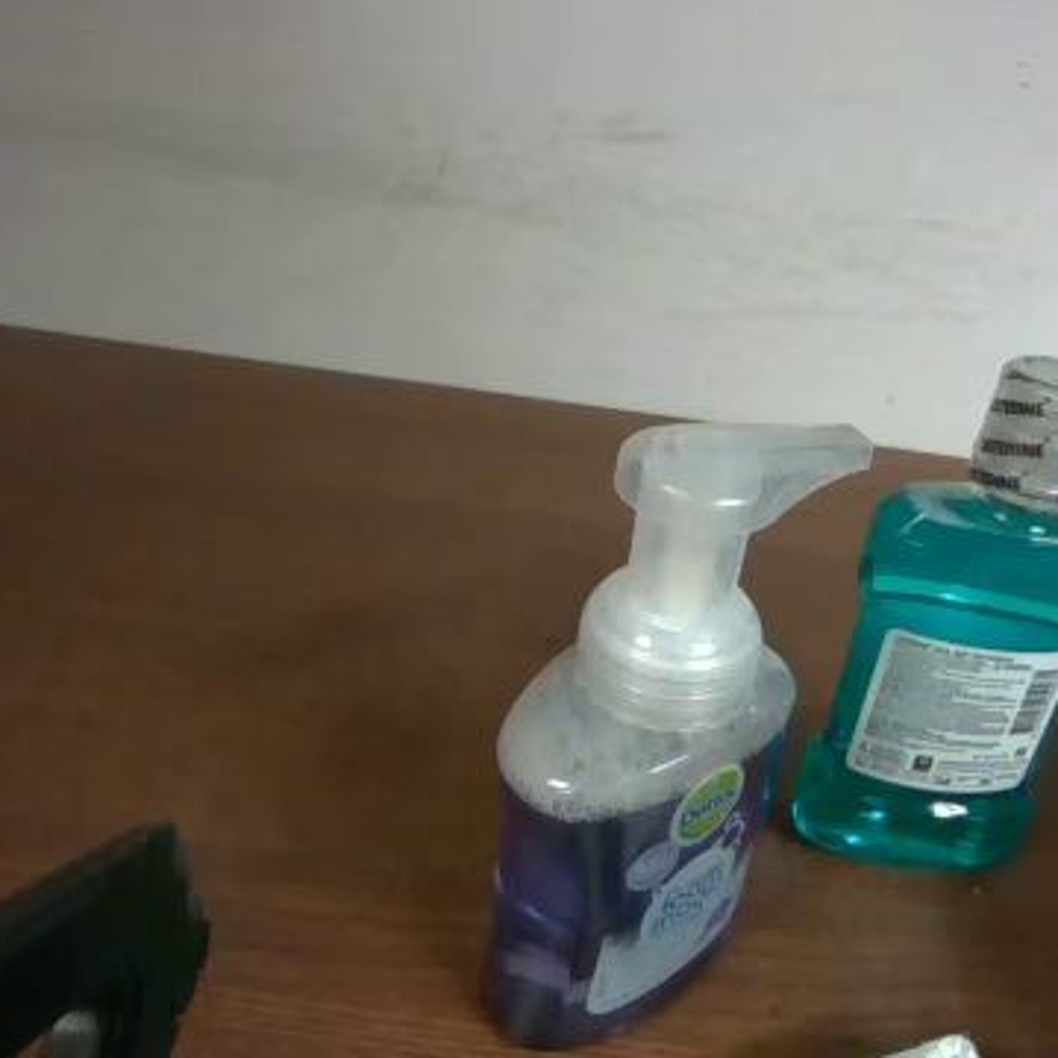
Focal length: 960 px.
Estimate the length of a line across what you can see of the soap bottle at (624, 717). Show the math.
Real size ≈ 6.3 cm
Edge pixels: (528, 689), (776, 762)
Size in the image = √((776 - 528)² + (762 - 689)²) = 259 px
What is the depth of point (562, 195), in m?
0.558
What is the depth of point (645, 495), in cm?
19.0
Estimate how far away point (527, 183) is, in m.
0.556
